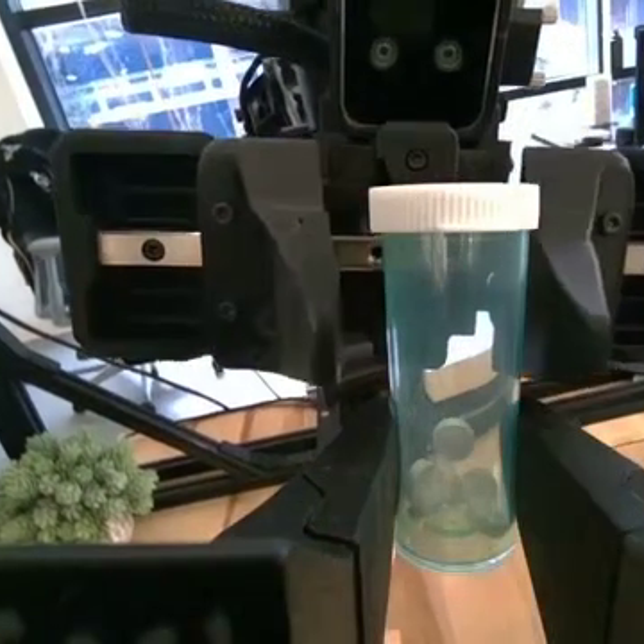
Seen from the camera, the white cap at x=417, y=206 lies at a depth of 0.08 meters.
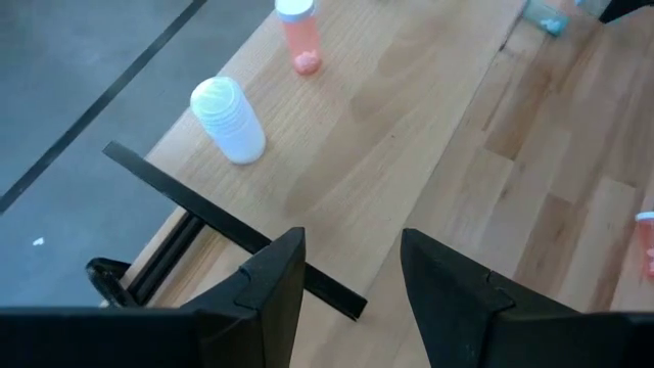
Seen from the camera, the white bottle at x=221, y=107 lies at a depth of 0.20 meters.
